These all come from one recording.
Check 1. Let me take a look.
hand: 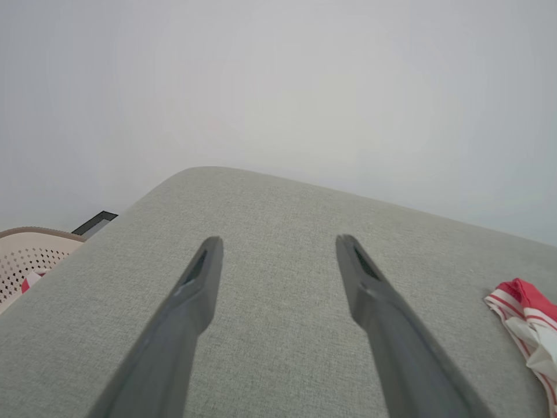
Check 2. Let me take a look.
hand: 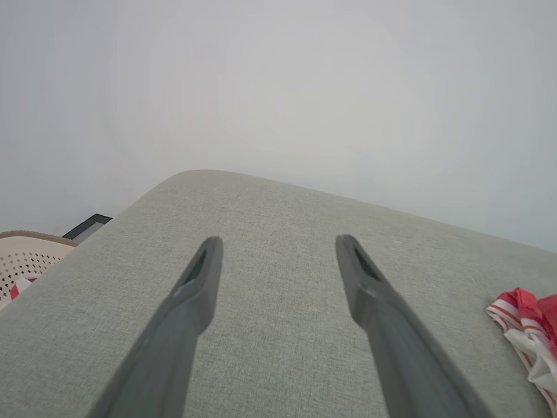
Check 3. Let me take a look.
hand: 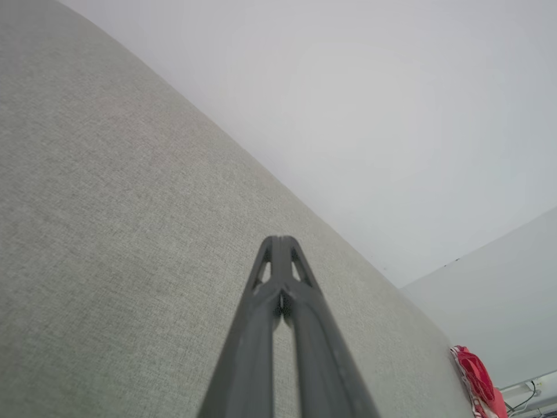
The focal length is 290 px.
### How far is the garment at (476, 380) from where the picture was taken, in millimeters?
529 millimeters from the camera.

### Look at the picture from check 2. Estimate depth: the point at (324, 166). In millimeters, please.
Maybe 669 millimeters.

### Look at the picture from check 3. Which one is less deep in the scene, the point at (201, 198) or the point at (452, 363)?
The point at (201, 198).

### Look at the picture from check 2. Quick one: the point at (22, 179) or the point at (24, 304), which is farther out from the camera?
Farther: the point at (22, 179)

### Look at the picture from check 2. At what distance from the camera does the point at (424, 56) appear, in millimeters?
Looks like 516 millimeters.

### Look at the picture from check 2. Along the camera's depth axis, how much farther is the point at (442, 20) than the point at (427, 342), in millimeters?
Roughly 418 millimeters.

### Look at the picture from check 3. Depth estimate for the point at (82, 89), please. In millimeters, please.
Maybe 264 millimeters.

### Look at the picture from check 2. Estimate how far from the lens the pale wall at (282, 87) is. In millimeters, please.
Maybe 599 millimeters.

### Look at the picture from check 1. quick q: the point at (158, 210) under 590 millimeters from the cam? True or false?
True.

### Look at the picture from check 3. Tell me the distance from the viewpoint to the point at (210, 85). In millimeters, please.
That's 550 millimeters.

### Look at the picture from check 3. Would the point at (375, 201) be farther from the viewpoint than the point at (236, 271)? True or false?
True.

